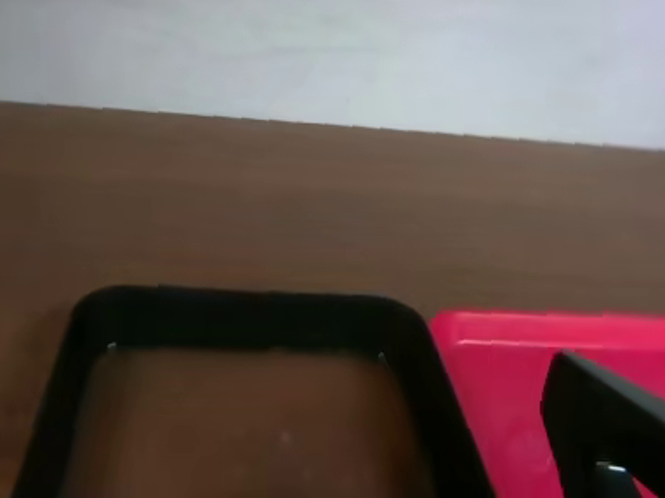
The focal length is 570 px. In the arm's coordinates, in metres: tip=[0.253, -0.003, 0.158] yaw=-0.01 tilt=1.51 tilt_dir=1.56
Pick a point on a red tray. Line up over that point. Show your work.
Red tray: pixel (651, 353)
Where the gripper would land: below the picture
Error right in the picture: about 0.269 m
Error up in the picture: about 0.201 m
Picture right, in the arm's axes = (cos(yaw), sin(yaw)) = (cos(-0.01), sin(-0.01)) = (1.000, -0.010)
Picture up, in the arm's axes = (-sin(yaw), cos(yaw)) = (0.010, 1.000)
Move = error right * picture right + error up * picture up = 0.269 * (1.000, -0.010) + 0.201 * (0.010, 1.000) = (0.271, 0.198) m
New position = tip + move = (0.253, -0.003) + (0.271, 0.198) = (0.524, 0.195) m
Length of the move = sqrt(0.271^2 + 0.198^2) = 0.336 m
Lined up before moving (within 0.02 m)? 0.336 >= 0.02, so no
